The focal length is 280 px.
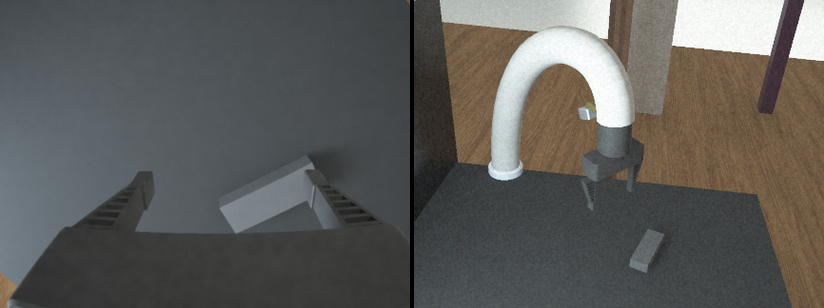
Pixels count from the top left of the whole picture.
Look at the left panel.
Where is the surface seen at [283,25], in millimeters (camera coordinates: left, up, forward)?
(-76, 128, 250)

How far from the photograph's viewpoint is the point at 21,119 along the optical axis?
29.3 cm

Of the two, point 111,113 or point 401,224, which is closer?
point 111,113

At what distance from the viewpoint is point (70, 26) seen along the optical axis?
256mm

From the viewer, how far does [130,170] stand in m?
0.311

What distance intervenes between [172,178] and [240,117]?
101 millimetres

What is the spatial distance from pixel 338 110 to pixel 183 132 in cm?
16.9

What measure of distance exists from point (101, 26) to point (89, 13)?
0.021 m

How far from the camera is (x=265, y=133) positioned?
29.1 centimetres

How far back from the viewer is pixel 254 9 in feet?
0.809

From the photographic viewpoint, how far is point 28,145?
0.999ft

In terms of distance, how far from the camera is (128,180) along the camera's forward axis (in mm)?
315

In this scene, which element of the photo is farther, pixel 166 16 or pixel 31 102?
pixel 31 102

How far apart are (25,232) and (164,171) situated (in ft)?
0.826

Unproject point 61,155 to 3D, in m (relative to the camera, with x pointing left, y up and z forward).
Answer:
(0.173, -0.003, 0.308)

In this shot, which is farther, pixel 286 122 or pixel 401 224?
pixel 401 224

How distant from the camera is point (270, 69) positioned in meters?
0.267
